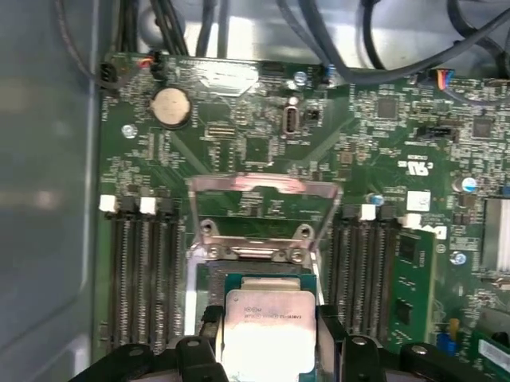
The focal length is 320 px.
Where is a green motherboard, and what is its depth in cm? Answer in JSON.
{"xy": [406, 154], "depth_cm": 18.3}
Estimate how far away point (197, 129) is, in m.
0.178
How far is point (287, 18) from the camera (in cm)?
12.5
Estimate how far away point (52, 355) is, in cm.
14.5
